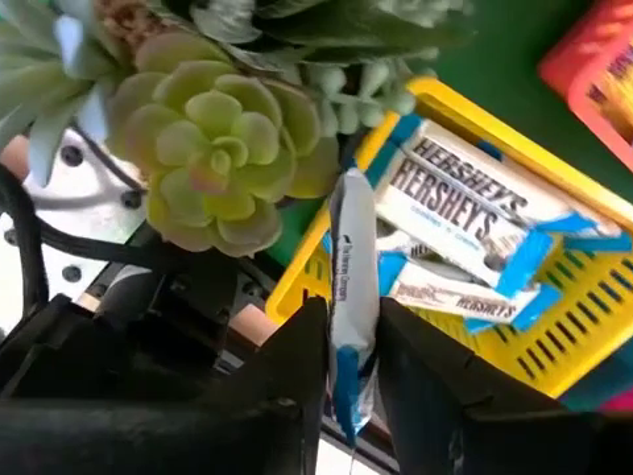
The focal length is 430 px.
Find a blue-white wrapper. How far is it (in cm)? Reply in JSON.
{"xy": [354, 310], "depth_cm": 8.8}
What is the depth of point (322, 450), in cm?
29.0
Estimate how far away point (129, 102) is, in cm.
11.4
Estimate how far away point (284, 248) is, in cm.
21.6
